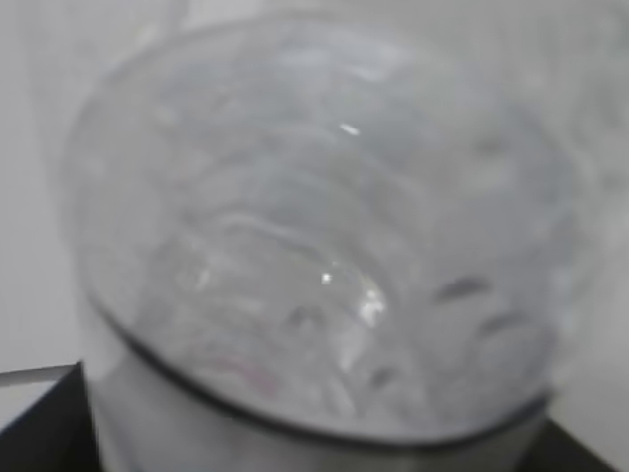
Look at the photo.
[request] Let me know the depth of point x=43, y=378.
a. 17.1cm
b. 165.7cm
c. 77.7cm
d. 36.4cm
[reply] d
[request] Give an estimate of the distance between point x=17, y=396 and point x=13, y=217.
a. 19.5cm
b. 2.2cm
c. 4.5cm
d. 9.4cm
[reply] d
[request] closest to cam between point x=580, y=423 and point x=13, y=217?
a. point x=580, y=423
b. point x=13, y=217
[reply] a
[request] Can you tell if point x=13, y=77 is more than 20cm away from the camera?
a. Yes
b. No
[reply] a
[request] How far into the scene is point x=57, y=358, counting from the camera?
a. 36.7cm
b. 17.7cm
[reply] a
